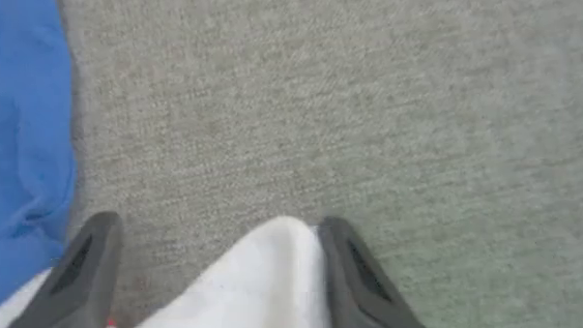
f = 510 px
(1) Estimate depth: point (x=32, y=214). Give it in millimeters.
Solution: Maybe 95 millimeters.
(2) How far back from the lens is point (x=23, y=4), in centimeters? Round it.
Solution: Estimated at 11 centimeters.
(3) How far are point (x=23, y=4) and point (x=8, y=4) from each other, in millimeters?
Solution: I'd say 4 millimeters.
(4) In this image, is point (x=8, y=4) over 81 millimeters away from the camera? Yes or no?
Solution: yes
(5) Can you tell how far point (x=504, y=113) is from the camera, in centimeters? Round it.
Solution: It's 10 centimeters away.
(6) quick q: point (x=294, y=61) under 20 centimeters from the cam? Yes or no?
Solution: yes
